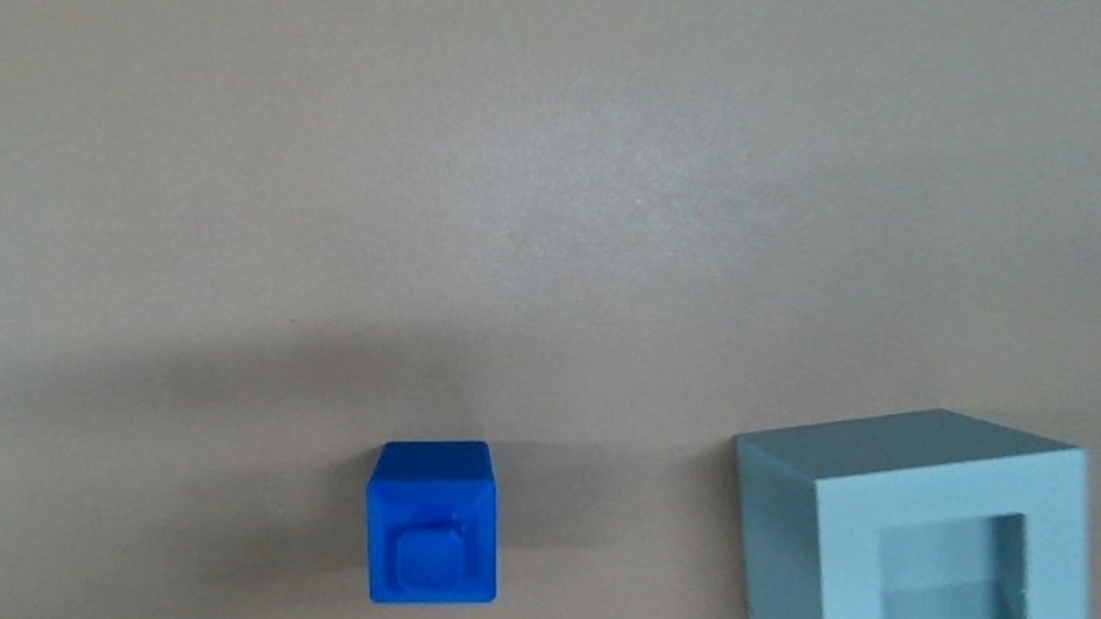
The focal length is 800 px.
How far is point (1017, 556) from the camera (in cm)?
27.3
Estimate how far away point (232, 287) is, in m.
0.337
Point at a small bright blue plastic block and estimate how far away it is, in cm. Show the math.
Location: (432, 487)
Endpoints: (368, 522), (494, 522)
Size in pixels = 494 − 368 = 126 px
Physical size ≈ 4.4 cm
Depth = focal length × physical size ÷ size in pixels = 800 × 4.4 ÷ 126 = 27.9 cm
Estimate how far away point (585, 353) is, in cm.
34.1
